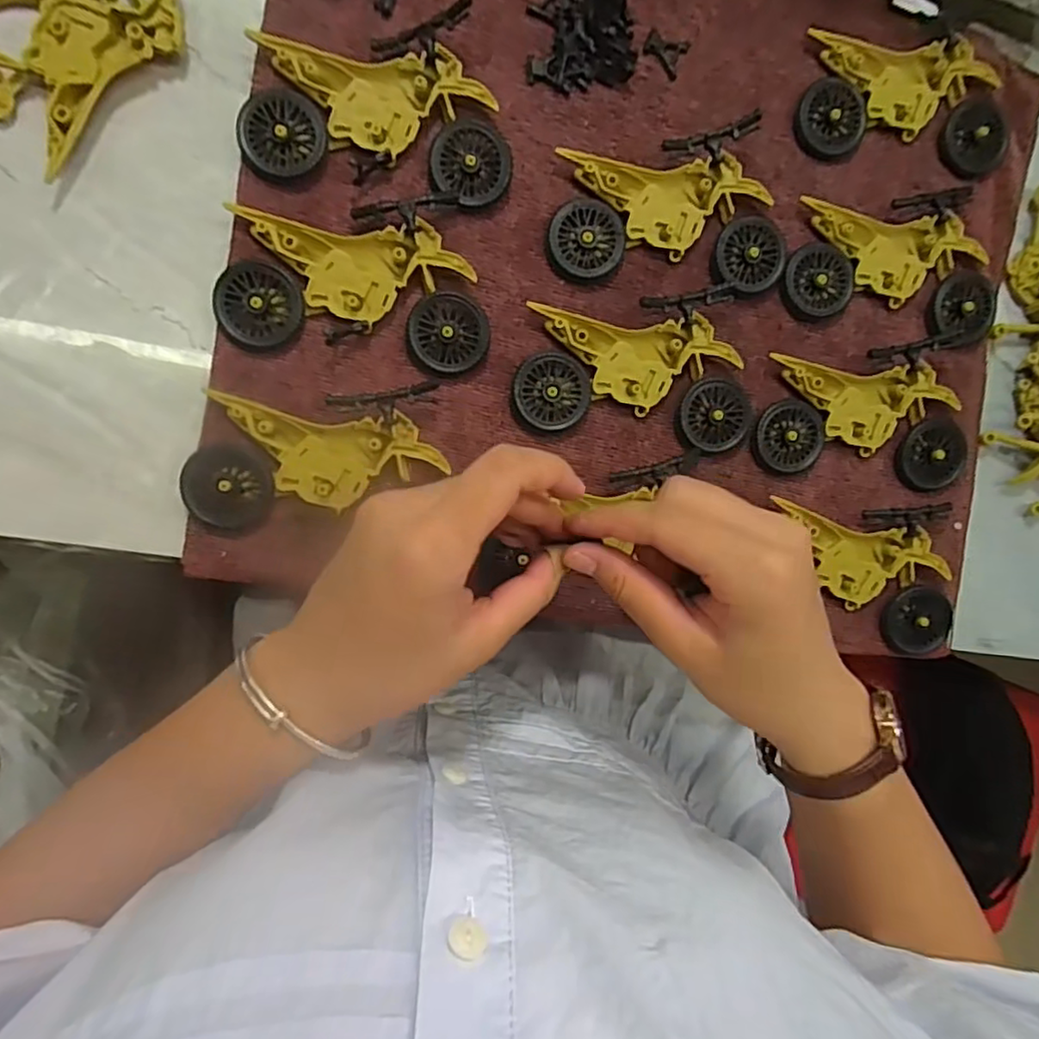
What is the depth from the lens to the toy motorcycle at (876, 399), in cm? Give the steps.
Edge pixels: (769, 356), (960, 409)
Real size across the view ≈ 10.3 cm
Size in pixels = sqrt((960 - 769)^2 + (409 - 356)^2) = 198 px
Focal length ≈ 640 px
Distance from the camera = focal length * real size / size in pixels = 640 * 10.3 / 198 = 33.3 cm
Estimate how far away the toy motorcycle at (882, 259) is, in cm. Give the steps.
Edge pixels: (819, 233), (987, 252)
Real size across the view ≈ 8.9 cm
Size in pixels = sqrt((987 - 819)^2 + (252 - 233)^2) = 169 px
Distance from the camera = focal length * real size / size in pixels = 640 * 8.9 / 169 = 33.7 cm
